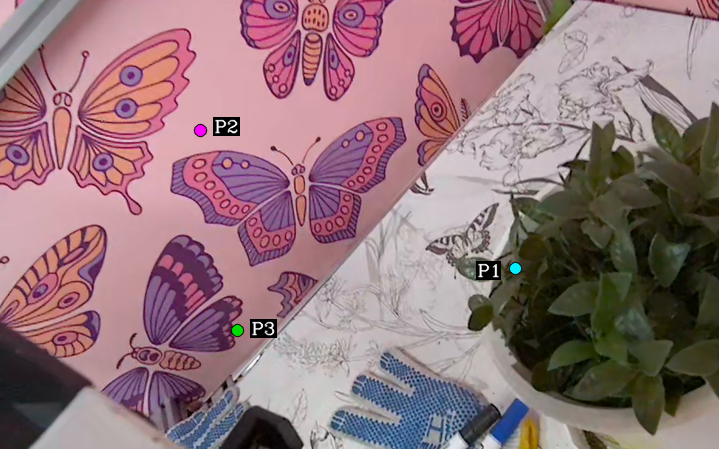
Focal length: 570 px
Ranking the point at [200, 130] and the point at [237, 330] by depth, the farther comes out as the point at [237, 330].
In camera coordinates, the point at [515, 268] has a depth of 0.286 meters.
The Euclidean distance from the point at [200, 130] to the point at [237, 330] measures 0.261 meters.
